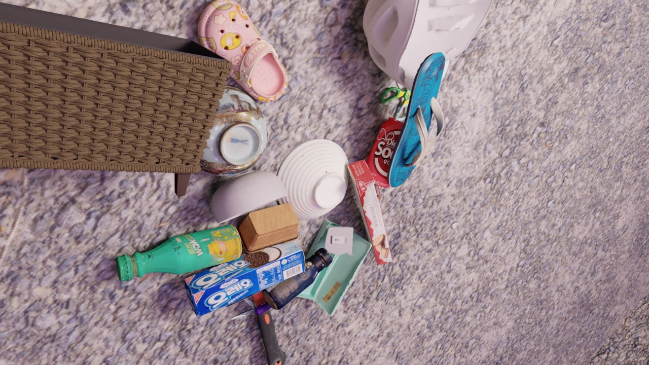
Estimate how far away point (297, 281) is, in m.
0.934
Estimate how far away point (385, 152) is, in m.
0.969
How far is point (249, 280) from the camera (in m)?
0.860
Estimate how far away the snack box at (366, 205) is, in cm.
101.1
